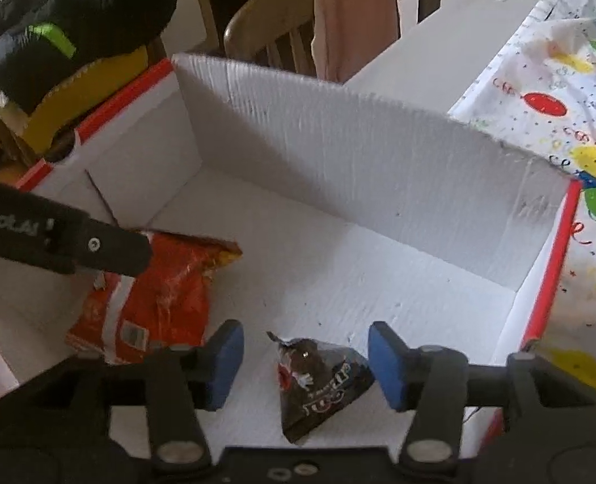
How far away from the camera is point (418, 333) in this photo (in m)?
0.24

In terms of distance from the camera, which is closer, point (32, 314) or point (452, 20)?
point (32, 314)

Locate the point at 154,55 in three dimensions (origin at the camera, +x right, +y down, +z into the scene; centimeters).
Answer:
(-62.4, -80.1, 162.2)

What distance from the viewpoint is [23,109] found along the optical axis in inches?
47.49

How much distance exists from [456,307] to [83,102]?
1641 mm

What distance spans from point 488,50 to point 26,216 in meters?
0.50

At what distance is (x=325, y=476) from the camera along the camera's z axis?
54mm

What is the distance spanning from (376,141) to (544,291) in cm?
13.0

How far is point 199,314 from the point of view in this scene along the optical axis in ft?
0.83

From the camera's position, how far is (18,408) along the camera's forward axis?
6.1cm

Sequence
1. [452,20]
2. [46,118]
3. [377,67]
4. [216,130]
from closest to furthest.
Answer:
[216,130], [377,67], [452,20], [46,118]

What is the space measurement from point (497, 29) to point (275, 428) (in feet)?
1.77

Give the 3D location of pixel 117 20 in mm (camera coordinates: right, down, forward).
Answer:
(-682, -826, 1322)

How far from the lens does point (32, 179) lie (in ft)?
0.71

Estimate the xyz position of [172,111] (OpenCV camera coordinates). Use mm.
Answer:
(-94, -97, 295)

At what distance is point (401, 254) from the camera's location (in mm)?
277

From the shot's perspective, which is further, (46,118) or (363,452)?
(46,118)

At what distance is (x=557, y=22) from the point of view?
1.414 ft

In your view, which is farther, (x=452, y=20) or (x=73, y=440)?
(x=452, y=20)

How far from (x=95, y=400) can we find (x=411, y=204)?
0.22 m

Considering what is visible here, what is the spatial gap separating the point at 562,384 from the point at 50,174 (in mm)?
269

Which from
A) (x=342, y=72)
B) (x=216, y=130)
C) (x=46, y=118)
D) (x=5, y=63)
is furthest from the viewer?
(x=46, y=118)

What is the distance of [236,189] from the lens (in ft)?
1.09
